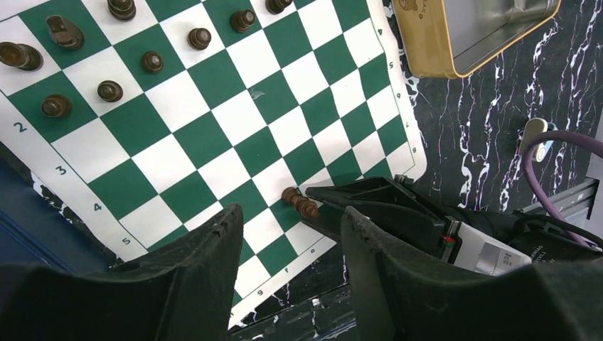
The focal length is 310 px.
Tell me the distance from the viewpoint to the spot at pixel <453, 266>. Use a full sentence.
Judging by eye, the spot at pixel <453, 266> is 3 inches from the camera.

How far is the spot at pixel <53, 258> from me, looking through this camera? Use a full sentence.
Along the camera's viewing axis, the spot at pixel <53, 258> is 7 inches out.

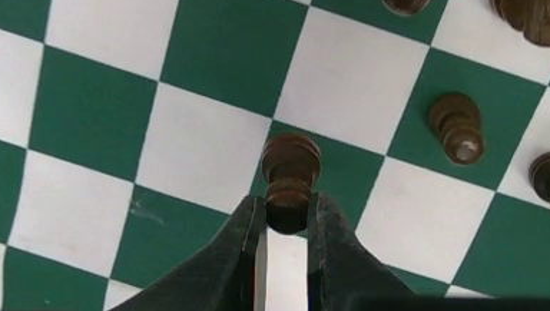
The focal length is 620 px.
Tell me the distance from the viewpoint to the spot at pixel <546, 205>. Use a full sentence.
Judging by eye, the spot at pixel <546, 205> is 8 inches from the camera.

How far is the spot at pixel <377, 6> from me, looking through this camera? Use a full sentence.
Along the camera's viewing axis, the spot at pixel <377, 6> is 7 inches out.

